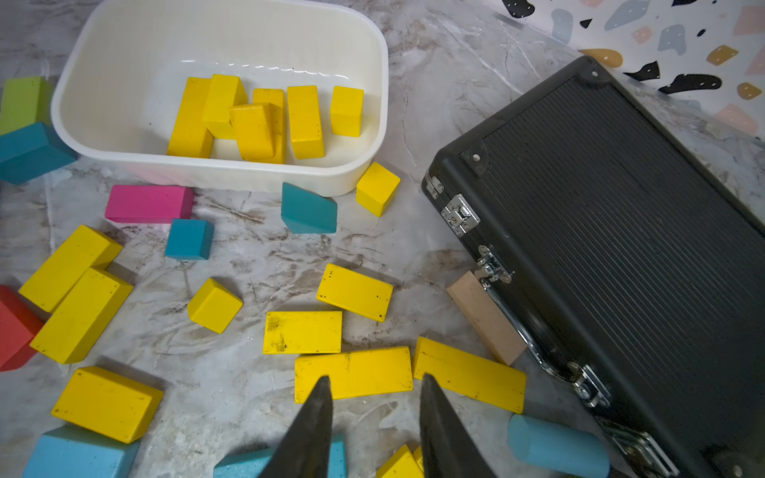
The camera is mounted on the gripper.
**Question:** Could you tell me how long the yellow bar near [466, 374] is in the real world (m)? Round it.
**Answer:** 0.09 m, roughly.

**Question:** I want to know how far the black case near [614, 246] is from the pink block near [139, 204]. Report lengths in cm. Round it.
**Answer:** Straight line: 39 cm.

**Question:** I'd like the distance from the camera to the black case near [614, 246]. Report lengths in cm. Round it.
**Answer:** Roughly 21 cm.

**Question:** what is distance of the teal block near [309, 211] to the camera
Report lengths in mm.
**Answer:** About 233 mm from the camera.

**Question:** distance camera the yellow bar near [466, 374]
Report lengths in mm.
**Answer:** 216 mm, roughly.

